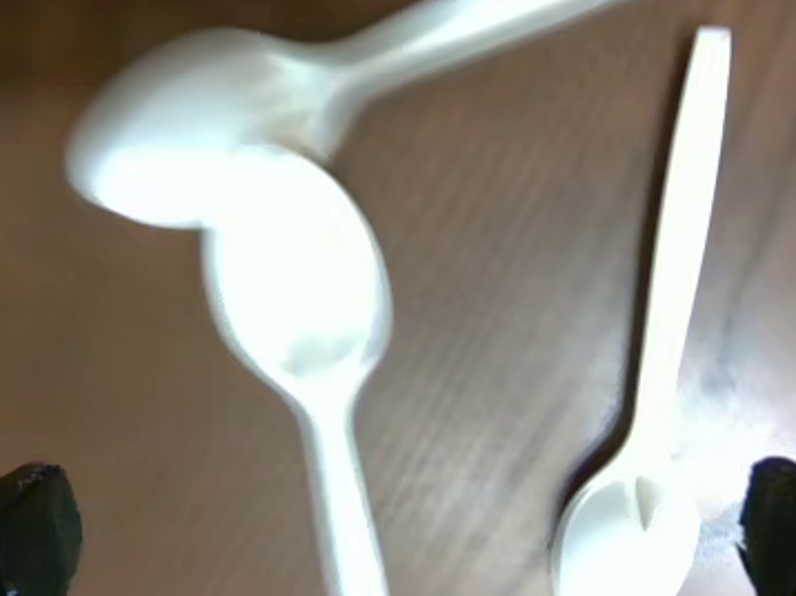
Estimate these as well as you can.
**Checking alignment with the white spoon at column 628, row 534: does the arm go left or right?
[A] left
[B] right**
[B] right

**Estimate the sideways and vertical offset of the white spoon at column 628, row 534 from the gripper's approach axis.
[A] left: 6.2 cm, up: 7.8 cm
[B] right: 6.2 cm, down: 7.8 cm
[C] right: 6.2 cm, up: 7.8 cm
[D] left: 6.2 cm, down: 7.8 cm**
[B] right: 6.2 cm, down: 7.8 cm

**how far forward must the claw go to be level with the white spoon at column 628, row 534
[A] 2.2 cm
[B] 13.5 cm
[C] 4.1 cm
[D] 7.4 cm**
[D] 7.4 cm

